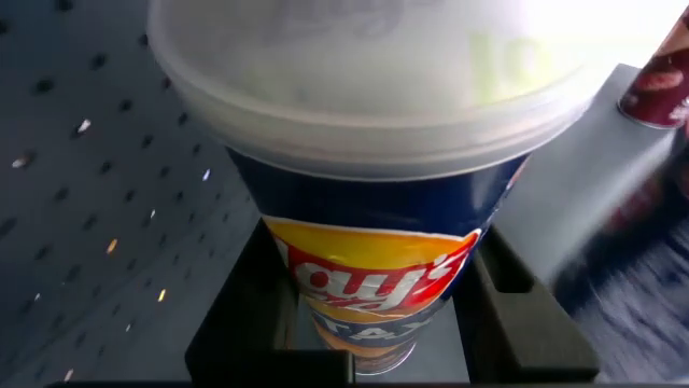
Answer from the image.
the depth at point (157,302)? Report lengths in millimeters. Point (157,302) sits 278 mm from the camera.
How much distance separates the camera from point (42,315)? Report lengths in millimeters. Seen from the camera, point (42,315) lies at a depth of 215 mm.
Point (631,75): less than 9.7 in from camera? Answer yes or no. no
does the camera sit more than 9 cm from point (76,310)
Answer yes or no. yes
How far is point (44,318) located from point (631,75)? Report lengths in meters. The Euclidean distance from point (44,318) to point (631,75) measures 0.645 m.
